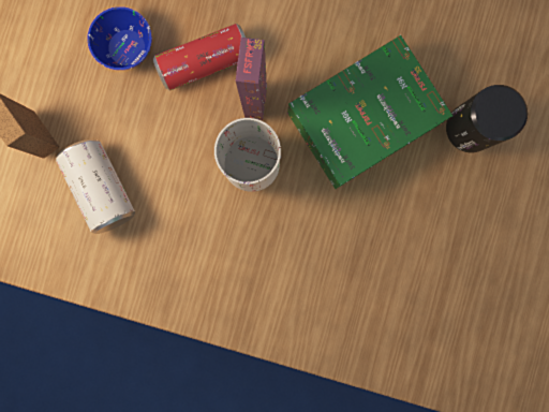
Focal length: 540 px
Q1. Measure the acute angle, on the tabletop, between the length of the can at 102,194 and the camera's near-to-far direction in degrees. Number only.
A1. 26

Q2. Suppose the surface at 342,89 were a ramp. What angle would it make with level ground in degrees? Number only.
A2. 0

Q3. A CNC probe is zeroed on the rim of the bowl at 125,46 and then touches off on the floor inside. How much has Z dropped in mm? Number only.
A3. 38

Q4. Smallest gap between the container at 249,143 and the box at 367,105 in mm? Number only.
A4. 44

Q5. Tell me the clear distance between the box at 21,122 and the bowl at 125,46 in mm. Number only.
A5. 122

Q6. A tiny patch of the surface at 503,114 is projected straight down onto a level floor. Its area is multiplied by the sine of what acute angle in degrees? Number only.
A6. 90

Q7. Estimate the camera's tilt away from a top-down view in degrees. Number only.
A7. 3

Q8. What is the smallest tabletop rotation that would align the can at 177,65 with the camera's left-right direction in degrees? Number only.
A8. 22

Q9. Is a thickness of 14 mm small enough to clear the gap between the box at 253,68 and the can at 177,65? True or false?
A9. True.

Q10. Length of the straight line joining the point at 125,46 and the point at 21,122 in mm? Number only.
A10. 195

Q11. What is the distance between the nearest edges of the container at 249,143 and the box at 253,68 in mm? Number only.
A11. 25

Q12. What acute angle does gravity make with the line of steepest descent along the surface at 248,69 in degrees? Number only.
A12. 90

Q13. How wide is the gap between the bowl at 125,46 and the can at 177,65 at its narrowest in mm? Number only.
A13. 9

